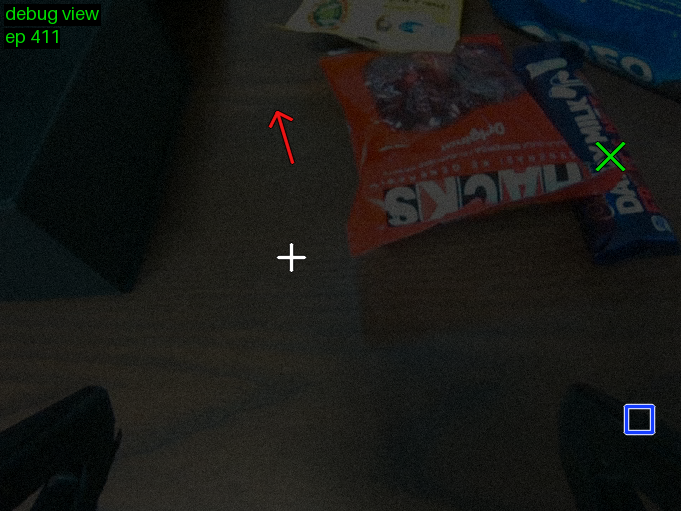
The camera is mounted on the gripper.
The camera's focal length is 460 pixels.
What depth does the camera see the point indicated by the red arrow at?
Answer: ~11.4 inches
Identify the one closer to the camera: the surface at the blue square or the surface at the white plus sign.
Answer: the surface at the blue square
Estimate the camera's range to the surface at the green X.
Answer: ~8.2 inches
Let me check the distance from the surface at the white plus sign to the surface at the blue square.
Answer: ~6.8 inches
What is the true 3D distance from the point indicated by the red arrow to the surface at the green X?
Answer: ~7.4 inches
